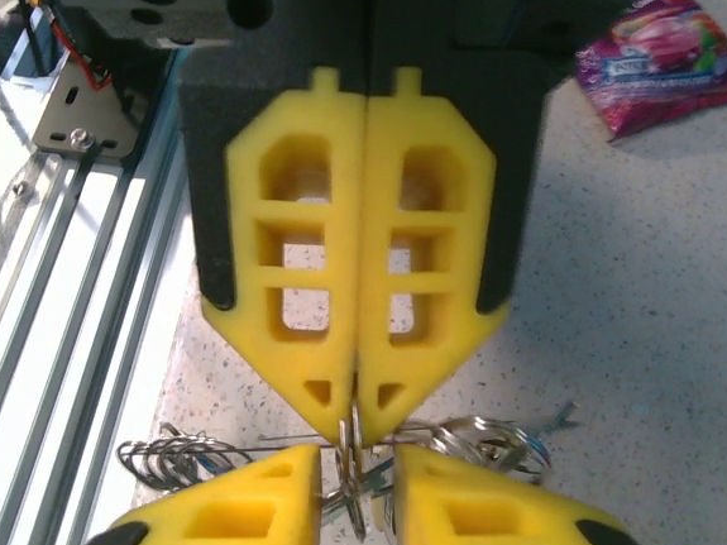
pixel [18, 30] camera distance (centimetres) ... 36.9
nearer the camera, pixel [115, 486] or pixel [92, 92] ... pixel [115, 486]
distance camera to pixel [661, 61] (centimetres) ... 36.2
pixel [162, 379] range from camera (centimetres) ... 28.1
depth at pixel [673, 383] (centimetres) ... 30.4
camera range to pixel [135, 526] (centimetres) ... 6.2
d(pixel [92, 92], pixel [661, 61]) (centimetres) ... 40.6
